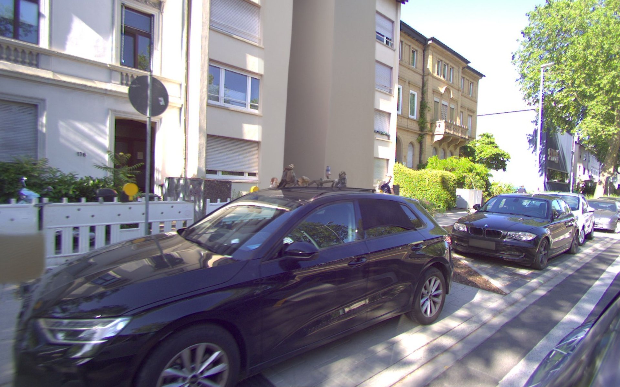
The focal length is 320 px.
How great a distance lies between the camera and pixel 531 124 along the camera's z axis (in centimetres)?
4324

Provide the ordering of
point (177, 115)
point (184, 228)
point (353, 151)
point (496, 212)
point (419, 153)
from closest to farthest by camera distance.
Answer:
point (184, 228) → point (496, 212) → point (177, 115) → point (353, 151) → point (419, 153)

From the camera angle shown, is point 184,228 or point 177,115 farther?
point 177,115

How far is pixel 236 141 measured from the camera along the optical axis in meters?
13.3

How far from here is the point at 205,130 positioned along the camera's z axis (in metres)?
12.1

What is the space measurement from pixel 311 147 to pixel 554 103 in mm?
31956

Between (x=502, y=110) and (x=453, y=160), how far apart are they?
3030 cm

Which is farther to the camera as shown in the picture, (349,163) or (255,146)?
(349,163)

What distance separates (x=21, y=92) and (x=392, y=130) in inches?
691

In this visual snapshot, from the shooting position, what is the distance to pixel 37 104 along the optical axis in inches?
384

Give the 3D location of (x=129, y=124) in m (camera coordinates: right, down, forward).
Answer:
(-7.59, -2.70, 13.84)

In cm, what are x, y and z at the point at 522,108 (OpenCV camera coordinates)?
(2967, -1073, 4390)

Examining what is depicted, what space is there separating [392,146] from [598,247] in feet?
41.0

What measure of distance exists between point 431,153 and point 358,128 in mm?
8882

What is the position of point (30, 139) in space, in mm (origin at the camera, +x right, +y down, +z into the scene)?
(-8367, -1467, 9747)

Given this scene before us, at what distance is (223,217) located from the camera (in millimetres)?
3504

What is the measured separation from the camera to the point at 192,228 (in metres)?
3.19

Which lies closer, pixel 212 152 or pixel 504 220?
pixel 504 220

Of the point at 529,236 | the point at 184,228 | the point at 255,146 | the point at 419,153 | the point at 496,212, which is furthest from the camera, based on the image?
the point at 419,153

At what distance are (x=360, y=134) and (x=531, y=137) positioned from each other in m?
37.1

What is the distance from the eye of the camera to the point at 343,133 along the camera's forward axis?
18.1 m

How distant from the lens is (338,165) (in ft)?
59.0

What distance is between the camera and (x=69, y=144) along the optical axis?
33.6ft
